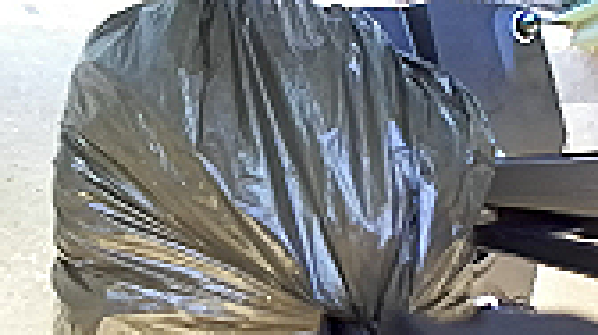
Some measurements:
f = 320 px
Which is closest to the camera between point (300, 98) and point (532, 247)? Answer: Point (300, 98)
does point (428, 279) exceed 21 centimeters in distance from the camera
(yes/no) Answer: No
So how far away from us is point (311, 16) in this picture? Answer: 15.8 centimeters
